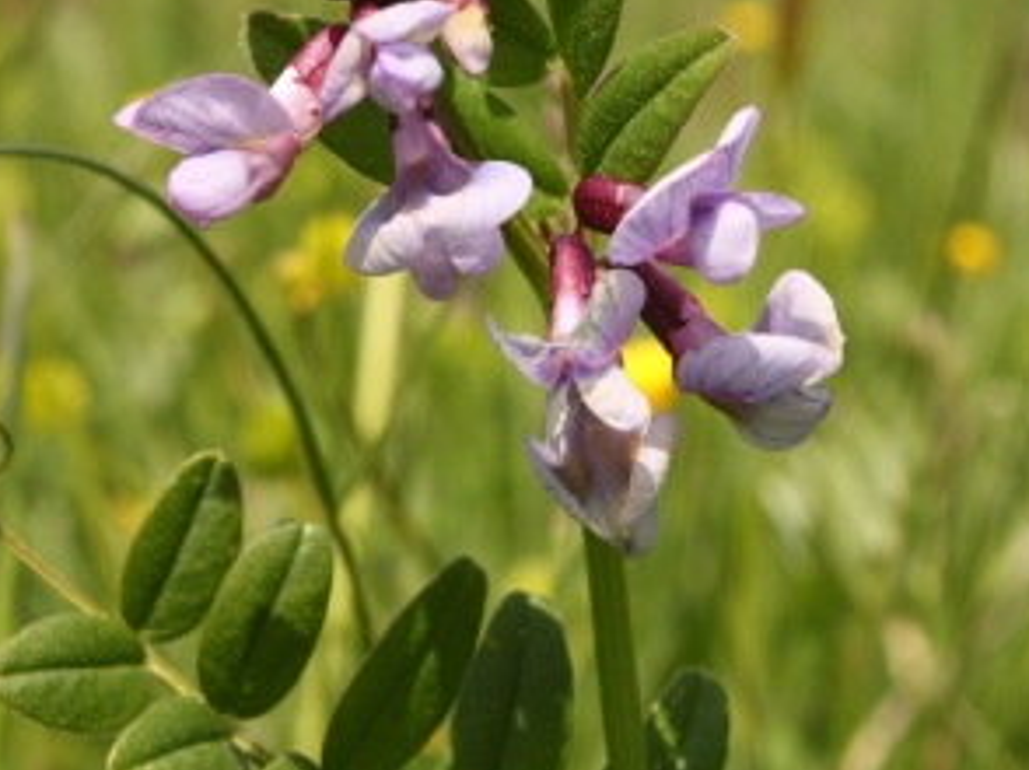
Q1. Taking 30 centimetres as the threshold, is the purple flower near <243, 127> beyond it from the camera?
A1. No.

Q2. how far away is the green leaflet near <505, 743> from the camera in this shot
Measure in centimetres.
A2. 23.1 centimetres.

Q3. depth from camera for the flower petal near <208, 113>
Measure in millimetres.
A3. 198 millimetres.

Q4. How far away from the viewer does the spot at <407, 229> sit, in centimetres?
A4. 19.6 centimetres.

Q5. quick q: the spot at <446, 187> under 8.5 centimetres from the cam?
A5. No.

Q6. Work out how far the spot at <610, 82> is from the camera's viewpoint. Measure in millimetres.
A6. 210 millimetres.

